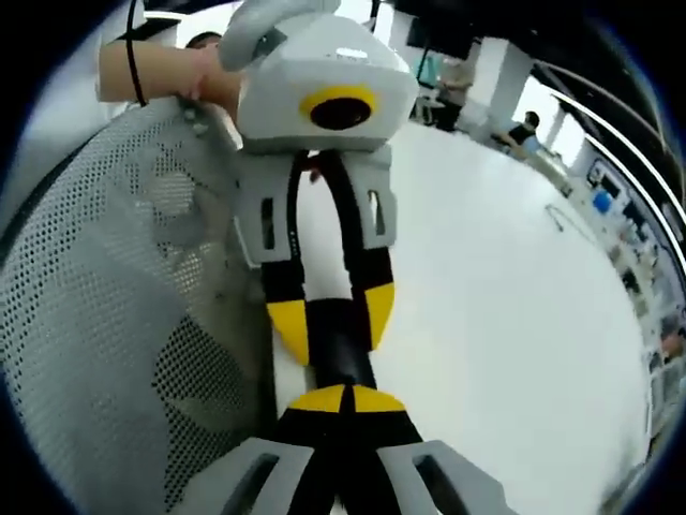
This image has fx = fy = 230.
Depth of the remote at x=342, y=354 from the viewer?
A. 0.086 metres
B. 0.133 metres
B.
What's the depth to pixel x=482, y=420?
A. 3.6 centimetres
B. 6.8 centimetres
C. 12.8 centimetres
C.
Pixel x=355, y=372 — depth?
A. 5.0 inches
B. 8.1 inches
A.
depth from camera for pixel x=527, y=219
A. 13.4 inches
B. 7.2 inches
A.
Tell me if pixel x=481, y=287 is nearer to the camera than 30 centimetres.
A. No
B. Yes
B.
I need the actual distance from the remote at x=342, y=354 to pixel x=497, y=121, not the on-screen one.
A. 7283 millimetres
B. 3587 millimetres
B.
